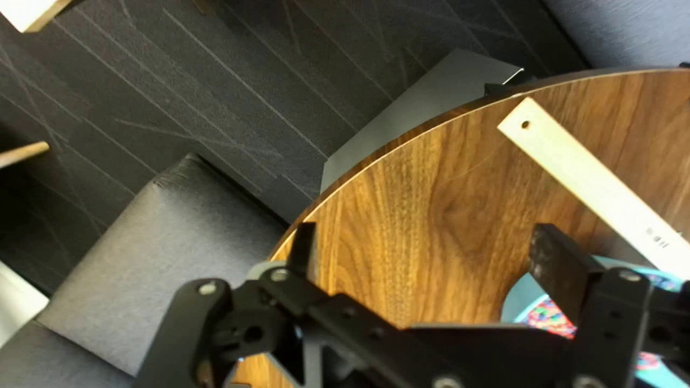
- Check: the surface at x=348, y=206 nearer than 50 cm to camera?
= yes
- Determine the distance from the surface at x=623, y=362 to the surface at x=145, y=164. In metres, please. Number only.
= 1.596
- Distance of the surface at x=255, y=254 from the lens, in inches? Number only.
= 48.7
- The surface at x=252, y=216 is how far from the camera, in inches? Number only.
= 51.5
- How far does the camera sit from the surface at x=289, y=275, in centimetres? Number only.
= 11.5
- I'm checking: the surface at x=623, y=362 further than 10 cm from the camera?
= no
